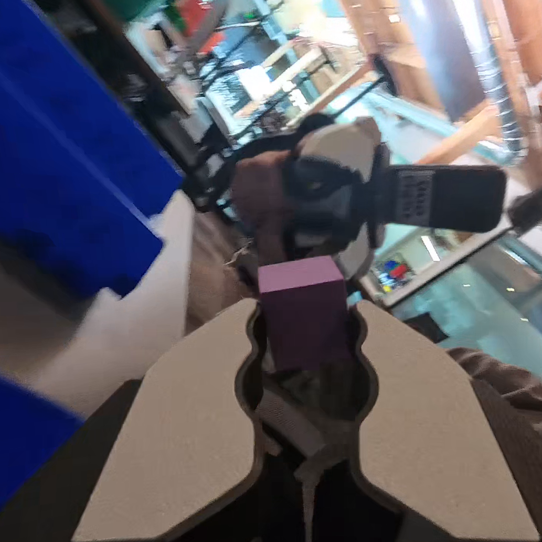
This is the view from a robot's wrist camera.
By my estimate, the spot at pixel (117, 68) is 259cm from the camera.
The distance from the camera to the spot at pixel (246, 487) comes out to 7cm.
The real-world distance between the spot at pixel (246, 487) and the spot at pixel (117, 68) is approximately 286cm.
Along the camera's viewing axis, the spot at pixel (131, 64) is 183cm out.
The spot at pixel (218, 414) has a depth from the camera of 8cm.
